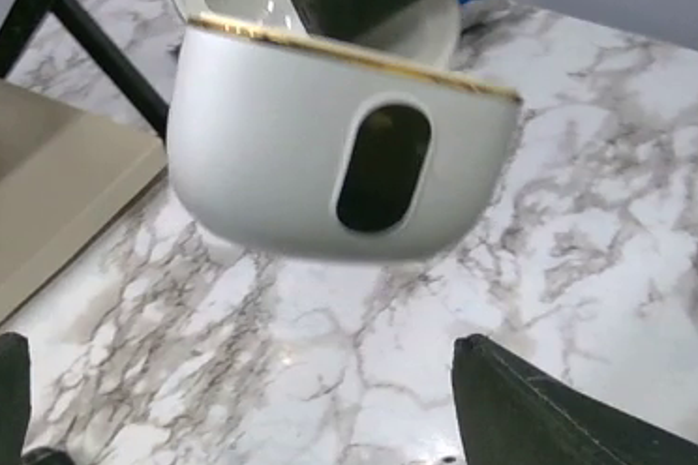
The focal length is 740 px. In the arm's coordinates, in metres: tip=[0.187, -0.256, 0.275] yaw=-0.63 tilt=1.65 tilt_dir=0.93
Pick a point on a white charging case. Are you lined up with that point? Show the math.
White charging case: at (316, 147)
Where the gripper would land if lowered straight down: (242, 352)
Error right in the image ≈ 0.017 m
Error up in the image ≈ -0.015 m (as if seen from straight overhead; perspective puts the point's pixel above the landing spot)
Image right, in the arm's axes = (cos(yaw), sin(yaw)) = (cos(-0.63), sin(-0.63)) = (0.808, -0.589)
Image up, in the arm's axes = (-sin(yaw), cos(yaw)) = (0.589, 0.808)
Move = error right × image right + error up × image up = 0.017 × (0.808, -0.589) + (-0.015) × (0.589, 0.808) = (0.005, -0.022) m
Target = tip + move = (0.187, -0.256) + (0.005, -0.022) = (0.192, -0.278) m
Distance to move = √(0.005² + (-0.022)²) = 0.023 m
Lined up (within 0.02 m)? 0.023 ≥ 0.02, so no
